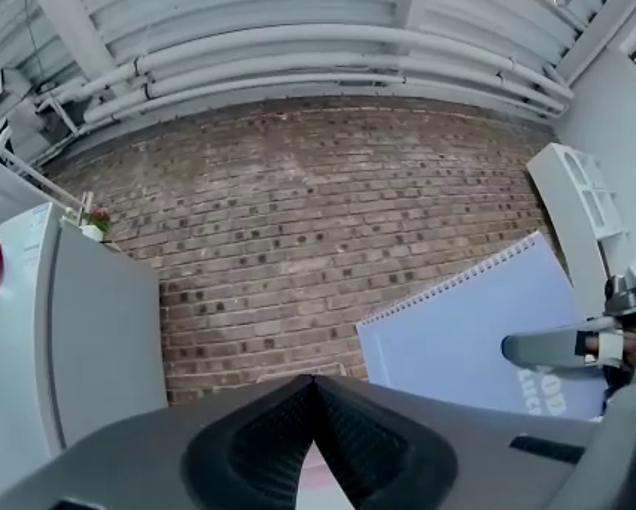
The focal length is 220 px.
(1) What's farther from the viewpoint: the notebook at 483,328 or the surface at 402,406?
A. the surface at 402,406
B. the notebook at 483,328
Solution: B
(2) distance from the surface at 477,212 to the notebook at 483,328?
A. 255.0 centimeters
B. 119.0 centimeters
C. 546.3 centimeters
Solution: B
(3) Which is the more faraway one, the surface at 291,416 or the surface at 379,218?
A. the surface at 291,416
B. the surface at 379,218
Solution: B
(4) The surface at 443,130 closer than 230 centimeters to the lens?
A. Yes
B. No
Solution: A
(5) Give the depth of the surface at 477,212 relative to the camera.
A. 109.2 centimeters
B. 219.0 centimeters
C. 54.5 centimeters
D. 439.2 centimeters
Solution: A
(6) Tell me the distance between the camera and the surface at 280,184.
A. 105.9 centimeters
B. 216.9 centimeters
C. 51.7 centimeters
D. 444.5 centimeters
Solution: A
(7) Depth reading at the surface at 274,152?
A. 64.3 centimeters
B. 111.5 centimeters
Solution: B
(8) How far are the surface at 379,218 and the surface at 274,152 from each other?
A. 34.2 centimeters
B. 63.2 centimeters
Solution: B
